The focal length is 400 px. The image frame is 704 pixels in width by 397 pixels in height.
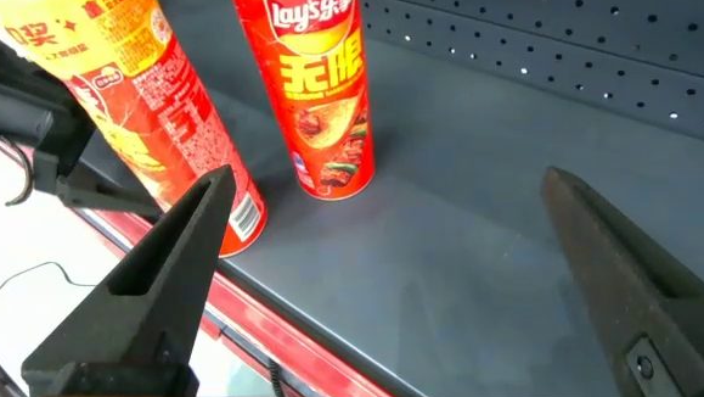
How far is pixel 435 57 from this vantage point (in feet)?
1.342

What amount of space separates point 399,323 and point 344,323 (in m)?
0.034

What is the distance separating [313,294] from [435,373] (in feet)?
0.298

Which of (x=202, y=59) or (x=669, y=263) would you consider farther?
(x=202, y=59)

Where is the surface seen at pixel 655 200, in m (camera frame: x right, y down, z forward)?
(0.224, 0.001, 0.290)

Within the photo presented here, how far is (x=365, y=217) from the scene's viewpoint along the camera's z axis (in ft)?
0.983

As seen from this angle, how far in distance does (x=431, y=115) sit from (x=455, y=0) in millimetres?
107

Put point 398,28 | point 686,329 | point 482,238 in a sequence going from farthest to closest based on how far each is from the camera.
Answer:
point 398,28, point 482,238, point 686,329

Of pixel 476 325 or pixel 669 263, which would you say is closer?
pixel 669 263

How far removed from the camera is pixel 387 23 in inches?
16.39

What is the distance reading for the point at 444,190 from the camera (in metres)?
0.309

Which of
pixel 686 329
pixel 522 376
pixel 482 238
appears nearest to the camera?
pixel 686 329

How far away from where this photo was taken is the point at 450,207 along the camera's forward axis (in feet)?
0.981

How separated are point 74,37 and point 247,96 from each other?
0.875ft

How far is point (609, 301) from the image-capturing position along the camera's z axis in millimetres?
87

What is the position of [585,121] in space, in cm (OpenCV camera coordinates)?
(20.3, -6.7, 34.2)

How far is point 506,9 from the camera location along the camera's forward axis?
0.336m

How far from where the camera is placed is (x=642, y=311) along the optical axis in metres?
0.075

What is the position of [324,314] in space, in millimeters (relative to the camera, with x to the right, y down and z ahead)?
(-18, 75, 258)

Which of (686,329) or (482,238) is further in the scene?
(482,238)

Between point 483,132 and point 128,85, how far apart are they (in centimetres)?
27.3

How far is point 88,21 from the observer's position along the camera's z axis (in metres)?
0.139

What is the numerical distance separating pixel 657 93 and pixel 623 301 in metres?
0.318
